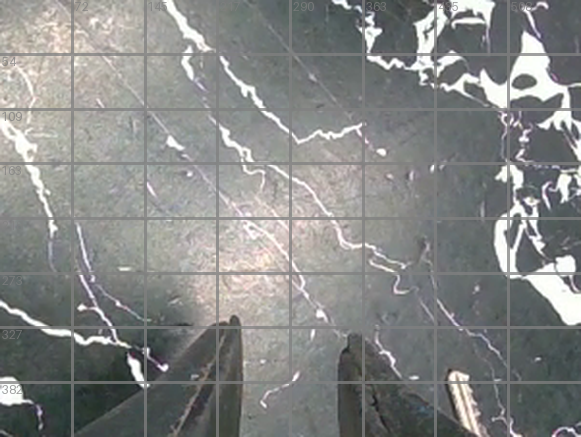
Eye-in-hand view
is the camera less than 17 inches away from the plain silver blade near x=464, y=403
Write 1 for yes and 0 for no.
1
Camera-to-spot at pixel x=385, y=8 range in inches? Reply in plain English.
Roughly 8.3 inches.
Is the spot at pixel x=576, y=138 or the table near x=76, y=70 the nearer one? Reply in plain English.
The closer one is the table near x=76, y=70.
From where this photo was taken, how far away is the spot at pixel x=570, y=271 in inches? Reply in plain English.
About 9.5 inches.
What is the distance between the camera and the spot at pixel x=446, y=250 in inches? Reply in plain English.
Approximately 8.7 inches.
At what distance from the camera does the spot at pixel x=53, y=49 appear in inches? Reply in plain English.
It's roughly 6.8 inches from the lens.
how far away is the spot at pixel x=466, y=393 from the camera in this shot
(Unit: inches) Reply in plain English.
About 8.8 inches.
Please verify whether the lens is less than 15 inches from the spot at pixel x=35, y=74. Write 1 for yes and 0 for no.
1
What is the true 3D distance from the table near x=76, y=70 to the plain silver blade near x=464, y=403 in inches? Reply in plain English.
My estimate is 5.6 inches.
